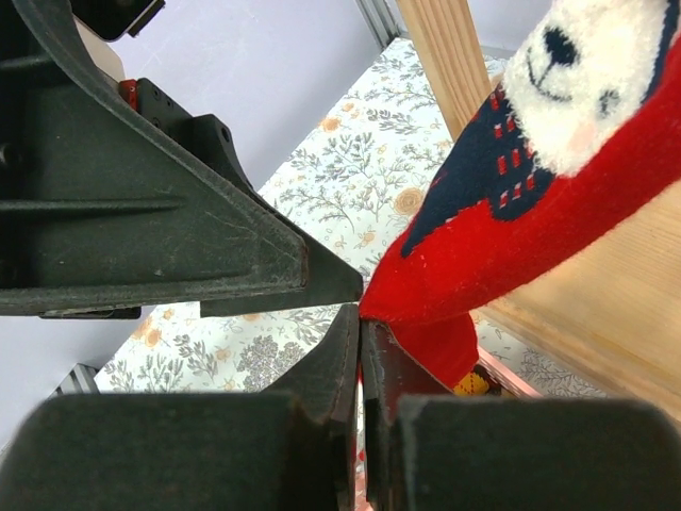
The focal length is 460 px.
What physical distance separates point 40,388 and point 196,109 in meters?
0.470

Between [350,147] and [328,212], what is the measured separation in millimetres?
112

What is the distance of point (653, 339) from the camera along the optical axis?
1.181ft

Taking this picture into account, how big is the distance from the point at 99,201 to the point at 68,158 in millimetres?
19

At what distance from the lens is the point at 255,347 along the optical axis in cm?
56.4

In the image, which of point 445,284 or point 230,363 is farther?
point 230,363

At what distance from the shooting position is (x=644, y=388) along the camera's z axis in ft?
1.013

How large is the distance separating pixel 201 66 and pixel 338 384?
2.118 ft

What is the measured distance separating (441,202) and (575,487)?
92mm

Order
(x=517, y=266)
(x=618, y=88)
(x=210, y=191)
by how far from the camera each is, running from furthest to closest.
(x=210, y=191), (x=517, y=266), (x=618, y=88)

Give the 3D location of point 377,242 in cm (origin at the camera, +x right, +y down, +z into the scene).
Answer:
(4.5, -1.6, 55.6)

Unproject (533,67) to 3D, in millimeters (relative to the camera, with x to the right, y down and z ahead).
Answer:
(38, -37, 89)

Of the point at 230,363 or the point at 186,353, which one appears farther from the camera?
the point at 186,353

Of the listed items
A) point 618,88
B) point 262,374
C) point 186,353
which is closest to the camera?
point 618,88

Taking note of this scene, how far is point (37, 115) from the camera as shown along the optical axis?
5.05 inches

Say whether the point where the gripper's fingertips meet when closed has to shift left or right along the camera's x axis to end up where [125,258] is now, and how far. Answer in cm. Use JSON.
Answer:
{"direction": "left", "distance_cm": 6.2}

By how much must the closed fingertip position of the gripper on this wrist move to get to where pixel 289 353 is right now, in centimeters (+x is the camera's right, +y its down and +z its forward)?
(-6.5, 9.5, 38.9)

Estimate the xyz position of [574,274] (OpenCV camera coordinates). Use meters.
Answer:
(0.218, 0.017, 0.417)

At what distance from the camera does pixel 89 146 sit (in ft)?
0.410

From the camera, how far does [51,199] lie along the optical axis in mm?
125

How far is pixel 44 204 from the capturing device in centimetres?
11.6

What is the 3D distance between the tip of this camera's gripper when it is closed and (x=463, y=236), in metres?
0.053

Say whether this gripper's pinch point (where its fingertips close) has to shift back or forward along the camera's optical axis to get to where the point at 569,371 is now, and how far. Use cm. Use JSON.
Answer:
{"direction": "forward", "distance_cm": 23.5}

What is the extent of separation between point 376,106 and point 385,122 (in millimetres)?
43

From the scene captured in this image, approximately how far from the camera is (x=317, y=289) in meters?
0.204

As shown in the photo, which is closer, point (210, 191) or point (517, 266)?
point (517, 266)

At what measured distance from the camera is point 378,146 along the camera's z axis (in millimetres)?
638
